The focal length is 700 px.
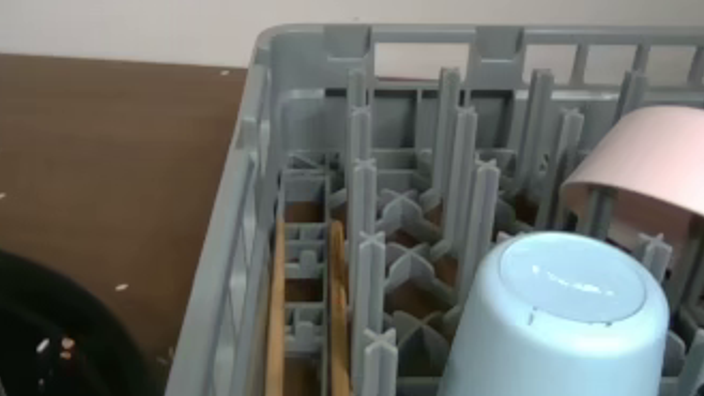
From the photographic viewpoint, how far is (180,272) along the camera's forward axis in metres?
0.397

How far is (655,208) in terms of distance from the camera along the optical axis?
0.329m

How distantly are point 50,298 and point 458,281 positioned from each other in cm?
20.7

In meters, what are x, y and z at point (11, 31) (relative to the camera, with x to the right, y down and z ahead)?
(-0.329, -0.162, 0.655)

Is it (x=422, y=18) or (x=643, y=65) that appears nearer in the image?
(x=643, y=65)

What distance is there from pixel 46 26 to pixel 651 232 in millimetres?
566

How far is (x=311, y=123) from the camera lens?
0.464 meters

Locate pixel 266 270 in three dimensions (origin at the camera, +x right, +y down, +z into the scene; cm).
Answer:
(-4.2, 3.5, 33.8)

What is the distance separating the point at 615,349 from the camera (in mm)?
197

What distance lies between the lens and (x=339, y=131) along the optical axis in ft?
1.535

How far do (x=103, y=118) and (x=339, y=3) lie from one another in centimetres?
22.5

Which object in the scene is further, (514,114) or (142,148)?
(142,148)

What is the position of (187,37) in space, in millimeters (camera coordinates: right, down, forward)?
(-154, -151, 641)

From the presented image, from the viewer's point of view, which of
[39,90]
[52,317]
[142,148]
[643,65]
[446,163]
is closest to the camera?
[52,317]

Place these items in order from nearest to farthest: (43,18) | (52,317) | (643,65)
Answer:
(52,317), (643,65), (43,18)

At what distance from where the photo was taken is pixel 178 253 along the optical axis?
0.412 metres

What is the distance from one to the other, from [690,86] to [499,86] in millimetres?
133

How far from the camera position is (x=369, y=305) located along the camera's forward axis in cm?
27.5

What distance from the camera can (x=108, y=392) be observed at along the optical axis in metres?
0.312

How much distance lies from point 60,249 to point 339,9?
0.326 meters

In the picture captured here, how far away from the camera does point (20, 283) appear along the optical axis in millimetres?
361

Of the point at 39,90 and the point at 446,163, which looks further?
the point at 39,90

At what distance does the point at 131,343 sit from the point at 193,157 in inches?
8.29
